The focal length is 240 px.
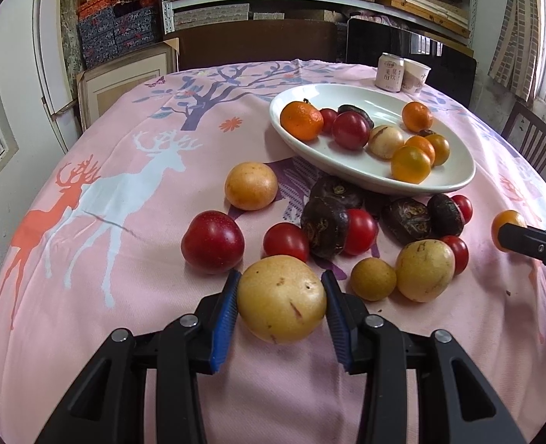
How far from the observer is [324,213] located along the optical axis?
139 mm

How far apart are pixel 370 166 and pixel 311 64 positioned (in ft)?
1.71

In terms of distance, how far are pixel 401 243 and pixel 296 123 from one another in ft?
0.48

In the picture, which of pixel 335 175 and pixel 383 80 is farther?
pixel 383 80

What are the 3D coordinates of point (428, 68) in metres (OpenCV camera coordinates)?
(0.363, -0.360, 0.377)

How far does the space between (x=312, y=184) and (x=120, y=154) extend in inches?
9.29

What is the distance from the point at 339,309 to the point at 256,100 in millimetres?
346

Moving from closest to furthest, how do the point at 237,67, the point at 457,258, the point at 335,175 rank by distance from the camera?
the point at 457,258 < the point at 335,175 < the point at 237,67

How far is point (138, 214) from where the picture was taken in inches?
7.20

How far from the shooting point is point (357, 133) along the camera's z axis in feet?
0.70

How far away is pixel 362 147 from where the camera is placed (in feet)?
0.77

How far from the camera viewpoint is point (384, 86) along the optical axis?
0.44 meters

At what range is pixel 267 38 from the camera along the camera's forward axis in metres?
0.93

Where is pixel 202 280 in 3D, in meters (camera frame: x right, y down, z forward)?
(-0.047, 0.039, 0.147)

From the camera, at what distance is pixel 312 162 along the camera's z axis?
0.20 metres

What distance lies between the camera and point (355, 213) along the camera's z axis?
0.502ft

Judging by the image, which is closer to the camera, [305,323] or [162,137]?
[305,323]

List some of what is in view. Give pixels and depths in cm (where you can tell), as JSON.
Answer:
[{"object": "large yellow fruit", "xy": [282, 298], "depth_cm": 9.3}, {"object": "wooden chair", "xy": [541, 153]}, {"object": "white oval plate", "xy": [453, 175], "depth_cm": 20.5}]
